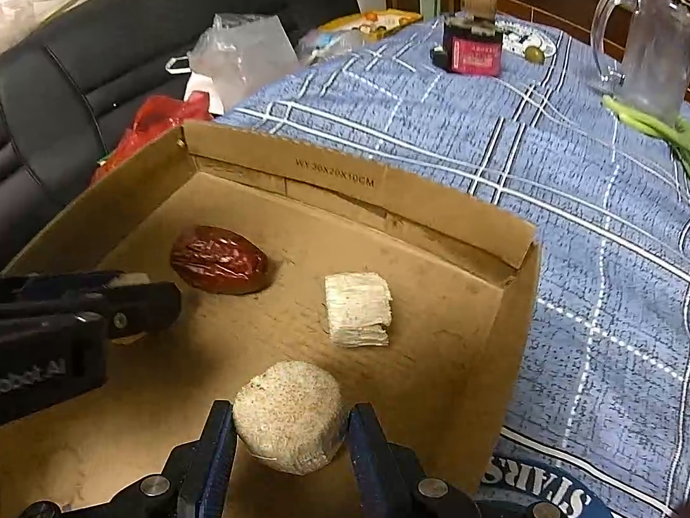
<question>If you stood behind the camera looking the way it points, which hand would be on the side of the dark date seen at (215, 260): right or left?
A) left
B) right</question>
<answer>A</answer>
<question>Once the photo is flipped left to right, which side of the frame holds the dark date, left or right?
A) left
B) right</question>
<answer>B</answer>
